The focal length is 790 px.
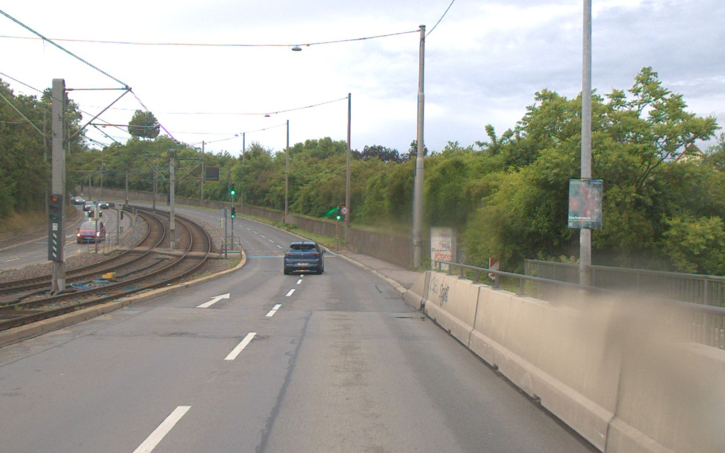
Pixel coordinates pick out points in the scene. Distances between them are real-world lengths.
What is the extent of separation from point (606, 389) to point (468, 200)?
3248 cm

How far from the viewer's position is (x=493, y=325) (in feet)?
35.2

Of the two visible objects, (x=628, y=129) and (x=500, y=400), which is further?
(x=628, y=129)

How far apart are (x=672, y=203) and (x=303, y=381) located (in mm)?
16517

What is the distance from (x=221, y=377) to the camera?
894 centimetres

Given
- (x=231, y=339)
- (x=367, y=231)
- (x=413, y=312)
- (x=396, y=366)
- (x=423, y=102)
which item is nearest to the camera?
(x=396, y=366)

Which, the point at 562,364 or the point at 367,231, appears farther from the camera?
the point at 367,231

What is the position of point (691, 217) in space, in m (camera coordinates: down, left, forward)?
(-0.22, -8.97, 21.63)

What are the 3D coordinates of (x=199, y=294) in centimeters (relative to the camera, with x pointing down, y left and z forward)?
(181, 458, 2225)

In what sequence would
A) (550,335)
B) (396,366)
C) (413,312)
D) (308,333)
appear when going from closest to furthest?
(550,335) < (396,366) < (308,333) < (413,312)

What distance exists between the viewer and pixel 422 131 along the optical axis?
3805cm

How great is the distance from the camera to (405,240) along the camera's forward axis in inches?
1655

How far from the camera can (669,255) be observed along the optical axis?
23688 mm

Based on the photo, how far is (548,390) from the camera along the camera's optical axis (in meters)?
7.60

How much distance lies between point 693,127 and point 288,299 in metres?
11.4

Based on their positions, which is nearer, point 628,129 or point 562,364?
point 562,364

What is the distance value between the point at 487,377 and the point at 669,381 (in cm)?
426

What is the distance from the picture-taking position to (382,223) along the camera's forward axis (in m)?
59.9

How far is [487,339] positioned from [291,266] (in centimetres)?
2564

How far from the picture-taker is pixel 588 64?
1374 centimetres

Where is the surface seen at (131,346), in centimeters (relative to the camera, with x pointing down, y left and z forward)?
(165, 334, 1144)

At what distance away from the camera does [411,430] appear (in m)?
6.56

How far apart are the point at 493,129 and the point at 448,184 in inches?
182
